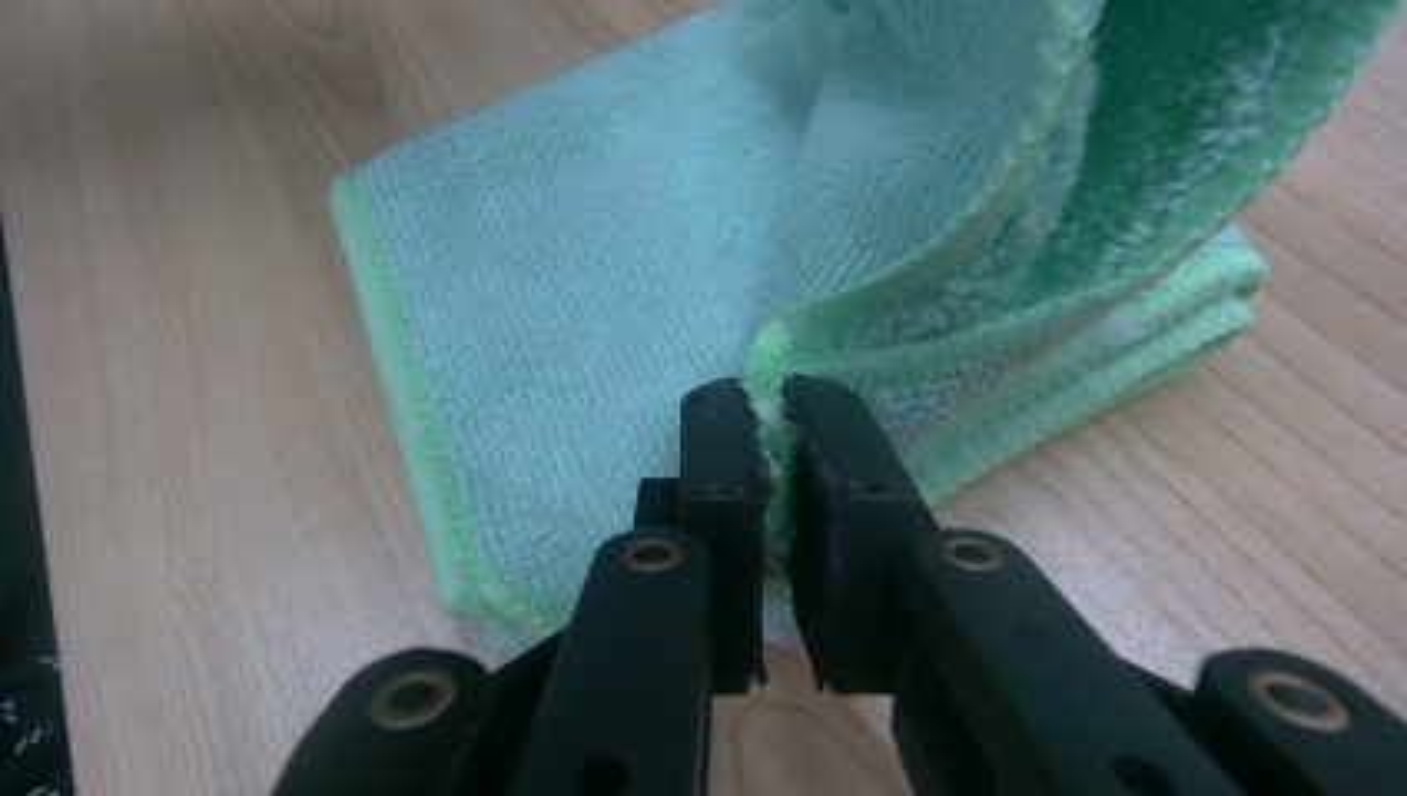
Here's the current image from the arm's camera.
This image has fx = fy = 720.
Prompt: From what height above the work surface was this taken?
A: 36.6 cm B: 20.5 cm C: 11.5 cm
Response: C

